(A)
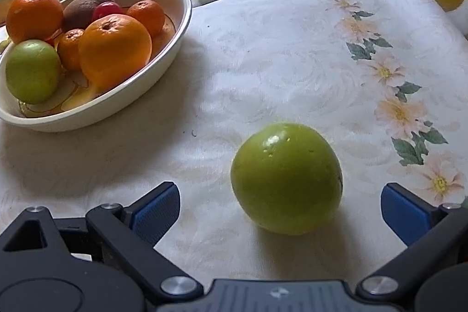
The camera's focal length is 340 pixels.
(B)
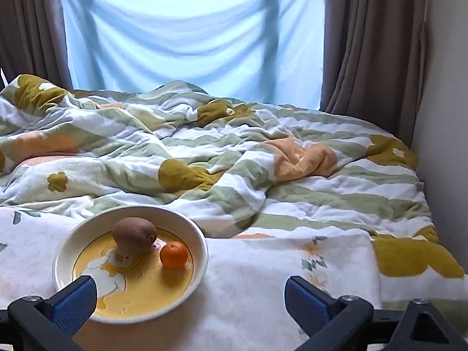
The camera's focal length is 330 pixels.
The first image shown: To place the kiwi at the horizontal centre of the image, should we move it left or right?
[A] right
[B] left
[A]
